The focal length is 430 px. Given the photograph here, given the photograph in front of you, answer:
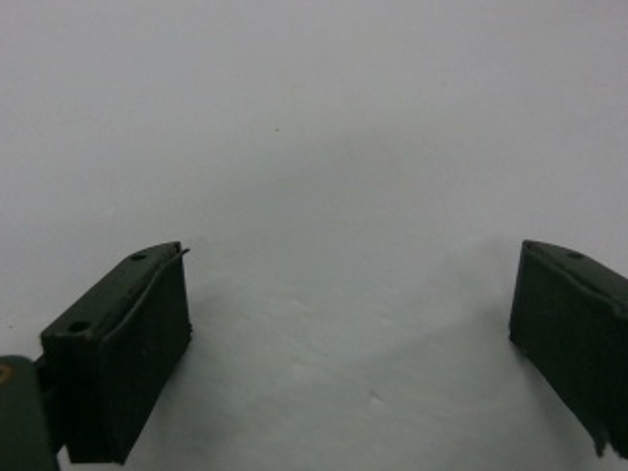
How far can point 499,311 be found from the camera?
107 mm

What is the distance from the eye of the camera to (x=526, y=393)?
0.318ft

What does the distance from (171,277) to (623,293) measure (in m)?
0.077

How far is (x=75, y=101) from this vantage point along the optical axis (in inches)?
5.60

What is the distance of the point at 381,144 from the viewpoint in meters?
0.134

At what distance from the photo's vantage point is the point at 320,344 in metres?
0.103

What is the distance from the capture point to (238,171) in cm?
12.8

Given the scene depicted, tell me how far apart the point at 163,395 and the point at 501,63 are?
0.500 feet

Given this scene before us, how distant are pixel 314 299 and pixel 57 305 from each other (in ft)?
0.212

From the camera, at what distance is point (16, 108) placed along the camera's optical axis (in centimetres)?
14.0

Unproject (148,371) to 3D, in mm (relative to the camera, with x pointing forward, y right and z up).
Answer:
(72, -28, -23)

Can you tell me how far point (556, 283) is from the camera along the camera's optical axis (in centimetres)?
7.6

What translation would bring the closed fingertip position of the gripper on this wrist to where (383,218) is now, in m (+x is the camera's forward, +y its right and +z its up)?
(0.007, 0.009, 0.012)

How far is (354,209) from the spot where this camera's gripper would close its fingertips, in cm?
1.7

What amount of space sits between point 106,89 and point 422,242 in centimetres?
11.6

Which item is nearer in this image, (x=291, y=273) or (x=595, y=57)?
(x=291, y=273)

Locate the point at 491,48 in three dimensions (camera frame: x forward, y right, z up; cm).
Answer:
(15.7, 6.6, 7.0)

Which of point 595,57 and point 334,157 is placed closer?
point 334,157

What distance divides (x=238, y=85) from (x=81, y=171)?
5.8 centimetres

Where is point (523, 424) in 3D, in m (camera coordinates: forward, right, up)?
(0.094, 0.047, -0.042)

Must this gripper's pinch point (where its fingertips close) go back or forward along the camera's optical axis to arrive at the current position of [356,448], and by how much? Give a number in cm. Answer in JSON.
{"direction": "back", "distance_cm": 2.2}

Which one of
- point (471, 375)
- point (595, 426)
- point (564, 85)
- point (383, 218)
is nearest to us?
point (595, 426)

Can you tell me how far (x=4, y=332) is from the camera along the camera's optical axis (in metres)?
0.104

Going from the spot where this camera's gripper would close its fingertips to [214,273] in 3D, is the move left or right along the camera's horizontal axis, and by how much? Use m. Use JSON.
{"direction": "left", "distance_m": 0.037}

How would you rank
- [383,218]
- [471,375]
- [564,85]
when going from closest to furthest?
[471,375] < [383,218] < [564,85]

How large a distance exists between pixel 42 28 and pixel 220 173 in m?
0.101

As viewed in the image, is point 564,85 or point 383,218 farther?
point 564,85
